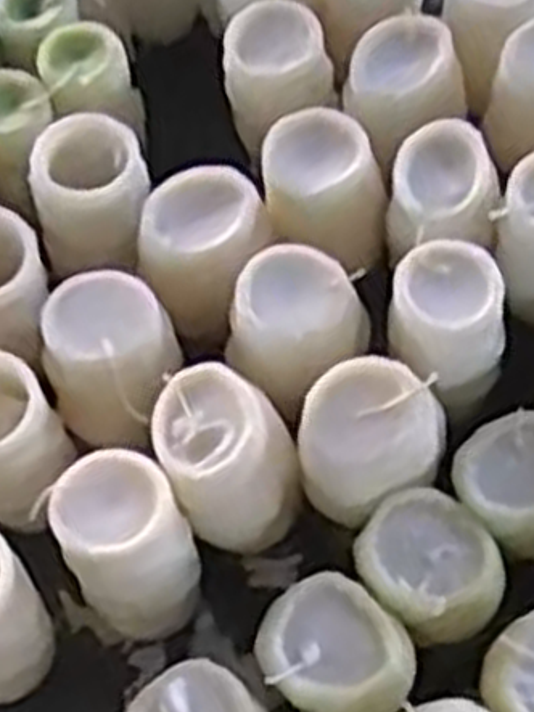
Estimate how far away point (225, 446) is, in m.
0.625
